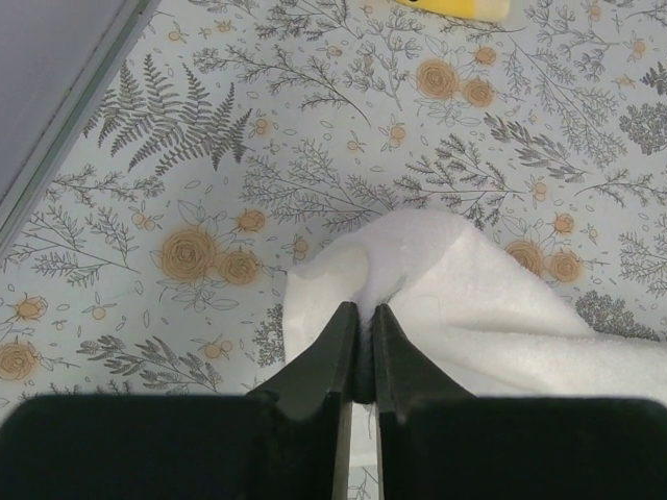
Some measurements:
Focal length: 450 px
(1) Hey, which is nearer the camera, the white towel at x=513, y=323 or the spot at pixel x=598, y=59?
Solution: The white towel at x=513, y=323.
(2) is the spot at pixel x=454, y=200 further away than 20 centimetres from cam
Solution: Yes.
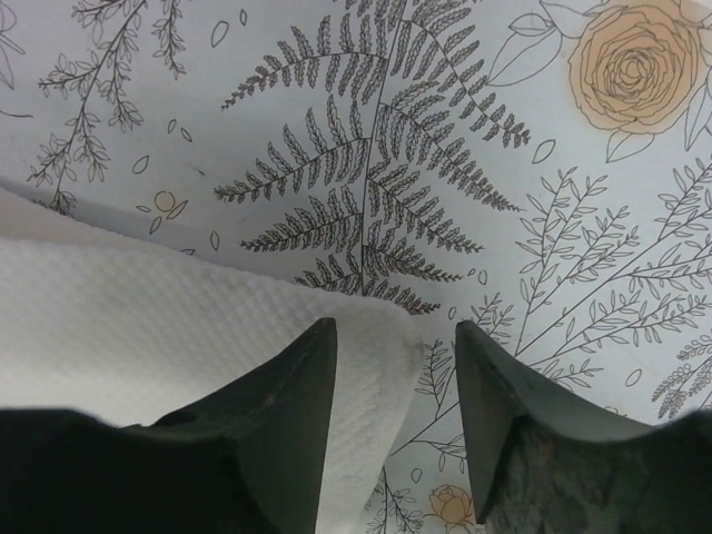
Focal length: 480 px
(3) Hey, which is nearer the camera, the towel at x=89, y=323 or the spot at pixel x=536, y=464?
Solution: The spot at pixel x=536, y=464.
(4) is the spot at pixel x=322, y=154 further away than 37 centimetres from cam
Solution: No.
